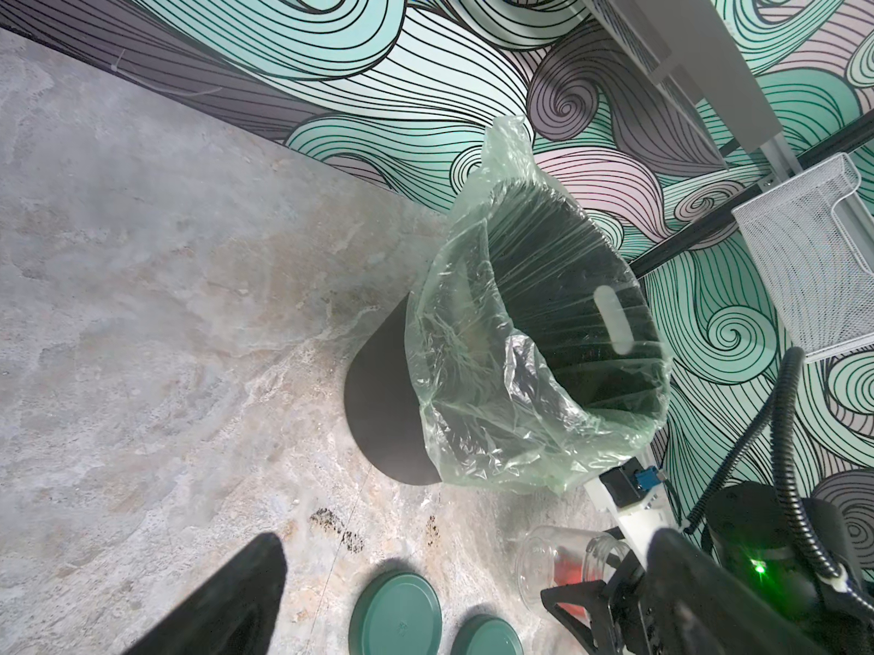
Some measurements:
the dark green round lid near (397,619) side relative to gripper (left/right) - left
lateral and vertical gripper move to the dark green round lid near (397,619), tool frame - left: 6.1 centimetres / down: 27.7 centimetres
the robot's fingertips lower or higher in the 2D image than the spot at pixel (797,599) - higher
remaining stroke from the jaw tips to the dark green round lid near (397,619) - 12.5 centimetres
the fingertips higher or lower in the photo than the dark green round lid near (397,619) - higher
